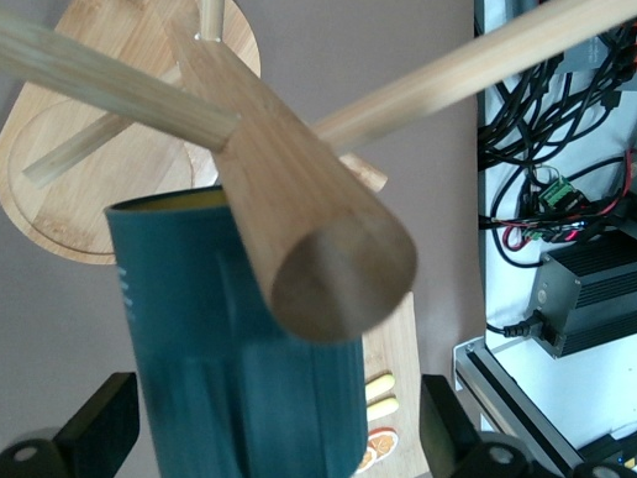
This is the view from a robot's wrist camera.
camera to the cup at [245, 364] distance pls 10.4 centimeters
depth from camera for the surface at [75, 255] 35.0 centimeters
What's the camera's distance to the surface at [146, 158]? 33.1 centimeters
